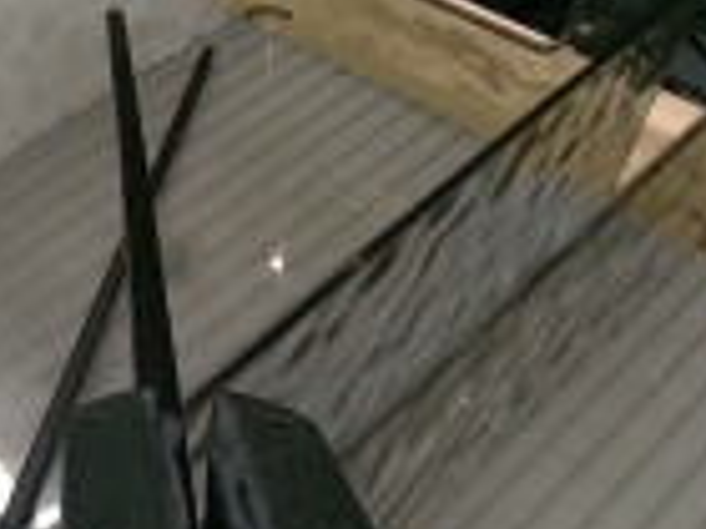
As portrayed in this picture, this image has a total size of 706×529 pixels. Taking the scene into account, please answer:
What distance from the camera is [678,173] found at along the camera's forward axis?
0.288 metres

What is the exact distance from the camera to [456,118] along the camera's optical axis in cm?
39.6

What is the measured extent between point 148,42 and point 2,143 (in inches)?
2.72

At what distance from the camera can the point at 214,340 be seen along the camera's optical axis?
311mm

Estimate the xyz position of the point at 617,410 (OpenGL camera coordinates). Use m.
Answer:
(0.067, -0.039, -0.312)

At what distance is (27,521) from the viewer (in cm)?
25.8

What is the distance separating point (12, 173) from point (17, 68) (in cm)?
3.3

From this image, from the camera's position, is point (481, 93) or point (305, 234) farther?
point (481, 93)

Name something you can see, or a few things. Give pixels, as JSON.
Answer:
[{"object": "chopstick", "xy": [138, 224]}]

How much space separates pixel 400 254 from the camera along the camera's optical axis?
24.7 cm

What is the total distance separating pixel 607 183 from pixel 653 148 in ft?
0.133

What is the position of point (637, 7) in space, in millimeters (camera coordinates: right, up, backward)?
(76, 71, -351)

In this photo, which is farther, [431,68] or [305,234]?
[431,68]

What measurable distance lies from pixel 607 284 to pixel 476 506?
2.54 inches

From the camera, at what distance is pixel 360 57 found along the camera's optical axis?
412 mm

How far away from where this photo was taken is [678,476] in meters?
0.300

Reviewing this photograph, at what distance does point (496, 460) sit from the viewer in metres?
0.294
